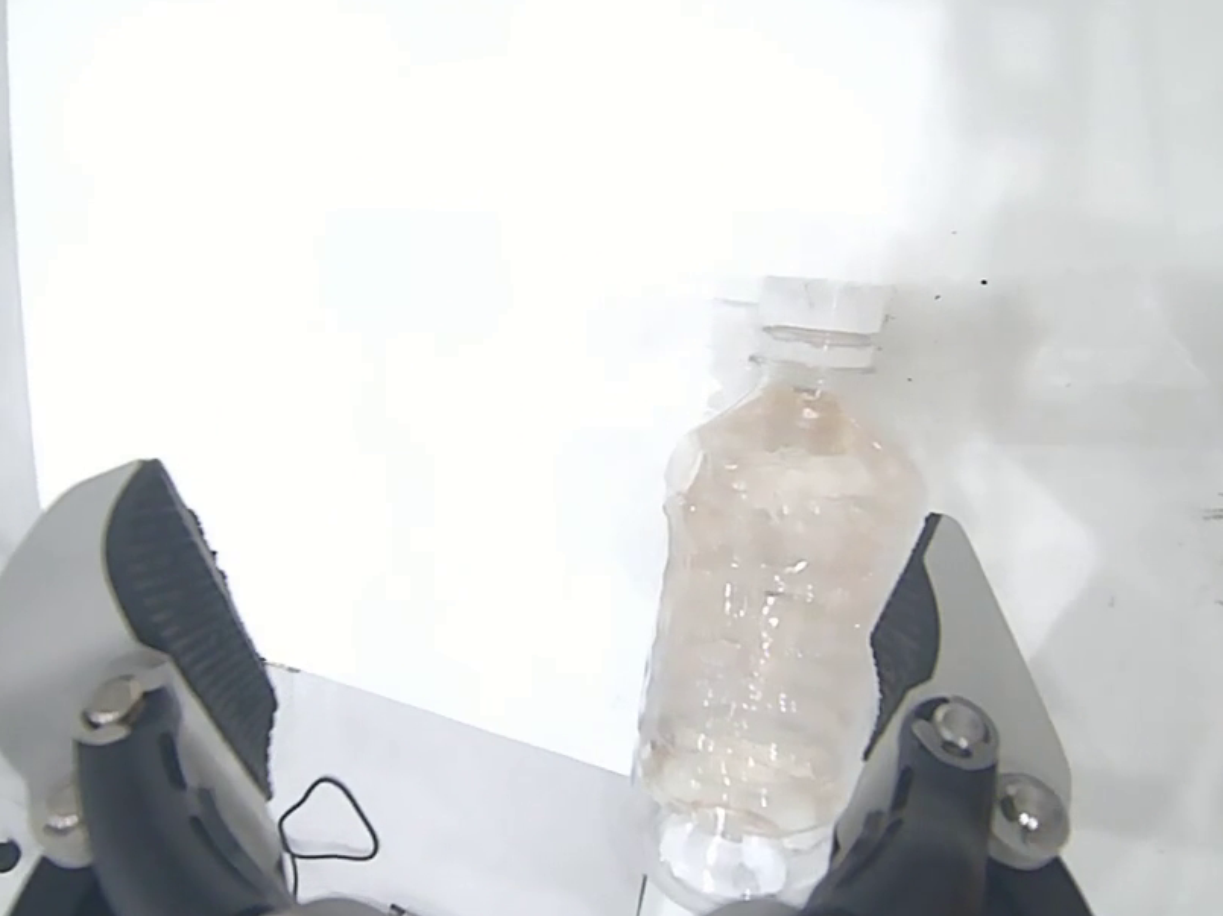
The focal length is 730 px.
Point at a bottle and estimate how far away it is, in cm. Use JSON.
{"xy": [793, 514], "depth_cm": 18.5}
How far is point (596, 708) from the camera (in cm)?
26.9
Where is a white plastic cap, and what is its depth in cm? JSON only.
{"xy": [813, 319], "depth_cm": 17.5}
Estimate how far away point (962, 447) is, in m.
0.209
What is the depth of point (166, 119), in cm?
24.9
